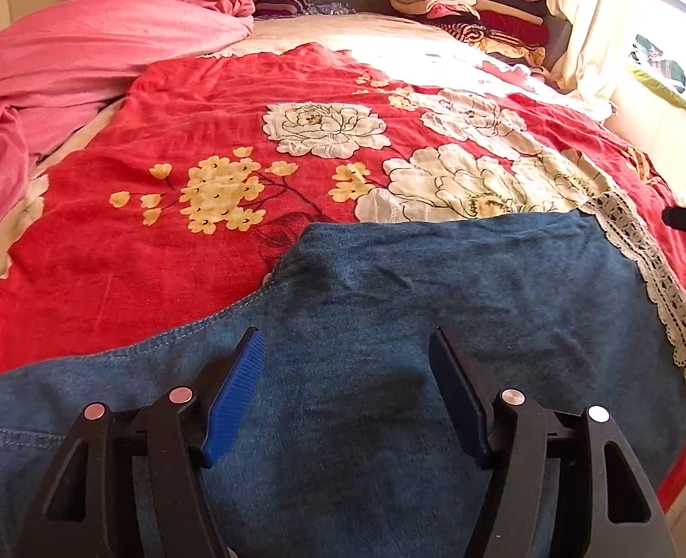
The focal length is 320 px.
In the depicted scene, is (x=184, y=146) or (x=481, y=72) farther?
(x=481, y=72)

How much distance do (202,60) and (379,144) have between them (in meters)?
0.429

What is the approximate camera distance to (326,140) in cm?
24.5

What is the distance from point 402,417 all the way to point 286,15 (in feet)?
5.579

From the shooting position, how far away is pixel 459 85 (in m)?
0.396

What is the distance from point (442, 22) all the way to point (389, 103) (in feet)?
4.828

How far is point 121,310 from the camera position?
14.4 centimetres

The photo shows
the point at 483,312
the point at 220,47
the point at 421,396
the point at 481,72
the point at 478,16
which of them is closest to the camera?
the point at 421,396

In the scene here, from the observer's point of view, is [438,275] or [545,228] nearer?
[438,275]

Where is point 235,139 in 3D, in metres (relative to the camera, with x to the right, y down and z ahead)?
(-0.092, -0.117, 0.239)

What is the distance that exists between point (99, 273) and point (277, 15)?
1.605m

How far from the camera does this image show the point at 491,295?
140 millimetres

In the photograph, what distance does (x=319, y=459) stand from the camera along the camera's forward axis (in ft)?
0.327

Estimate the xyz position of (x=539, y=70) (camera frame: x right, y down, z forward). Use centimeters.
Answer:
(106.7, -109.6, 117.2)

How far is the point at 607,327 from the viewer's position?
13.0 centimetres

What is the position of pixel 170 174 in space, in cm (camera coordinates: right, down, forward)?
(-13.4, -7.8, 20.8)

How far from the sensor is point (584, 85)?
97.1cm

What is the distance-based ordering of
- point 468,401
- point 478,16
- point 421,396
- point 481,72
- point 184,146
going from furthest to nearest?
point 478,16
point 481,72
point 184,146
point 421,396
point 468,401

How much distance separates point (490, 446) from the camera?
61 mm

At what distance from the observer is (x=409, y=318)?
0.134 meters

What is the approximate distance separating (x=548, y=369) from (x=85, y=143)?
0.545 m

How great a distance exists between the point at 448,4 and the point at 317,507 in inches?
73.37

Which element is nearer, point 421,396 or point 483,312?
point 421,396
